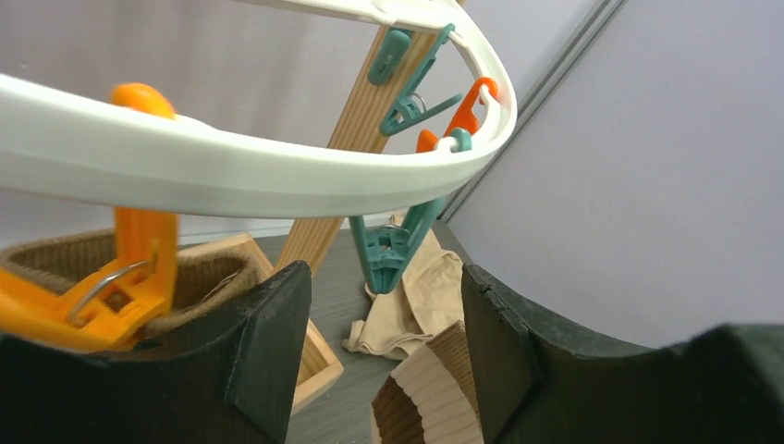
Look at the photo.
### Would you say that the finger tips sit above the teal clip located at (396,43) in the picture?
no

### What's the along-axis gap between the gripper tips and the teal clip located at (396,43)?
16.5 cm

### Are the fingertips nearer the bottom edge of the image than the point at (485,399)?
no

